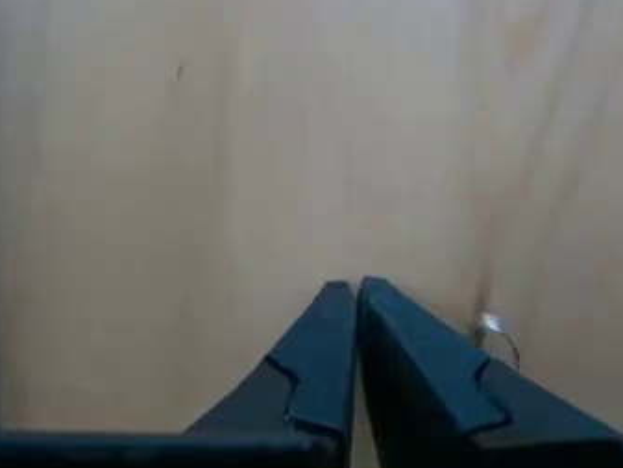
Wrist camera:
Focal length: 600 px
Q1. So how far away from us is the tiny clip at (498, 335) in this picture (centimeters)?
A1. 9.2 cm

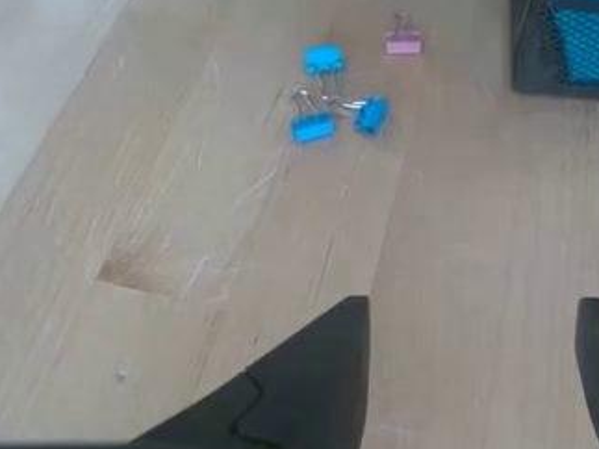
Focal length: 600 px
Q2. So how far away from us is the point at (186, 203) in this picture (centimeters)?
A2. 23.9 cm

